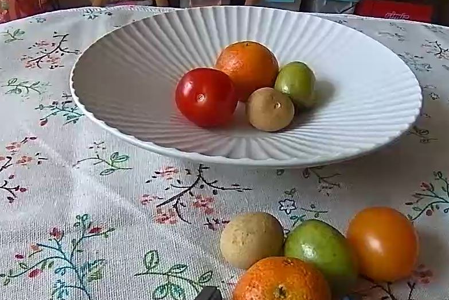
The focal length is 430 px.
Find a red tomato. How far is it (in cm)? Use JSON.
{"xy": [206, 93], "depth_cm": 23.1}
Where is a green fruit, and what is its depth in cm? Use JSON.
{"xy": [314, 242], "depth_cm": 17.2}
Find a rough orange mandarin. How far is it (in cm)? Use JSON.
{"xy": [282, 299], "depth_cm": 14.1}
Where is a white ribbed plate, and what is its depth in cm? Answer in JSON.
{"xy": [123, 81], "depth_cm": 24.3}
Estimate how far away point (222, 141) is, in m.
0.218
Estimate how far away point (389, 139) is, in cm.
19.5
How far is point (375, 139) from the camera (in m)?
0.201
